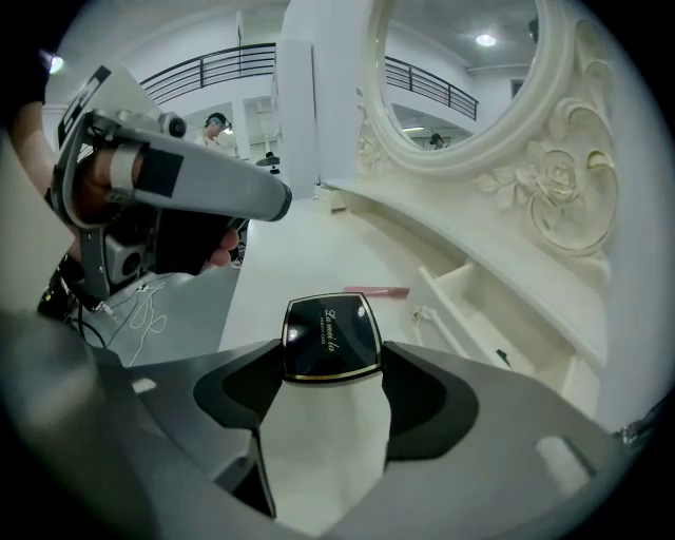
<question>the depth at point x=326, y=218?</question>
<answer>450 millimeters</answer>
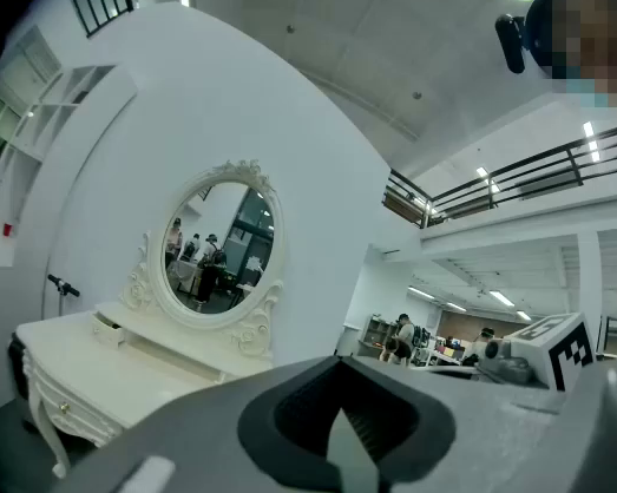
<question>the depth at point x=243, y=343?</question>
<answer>628 millimeters</answer>
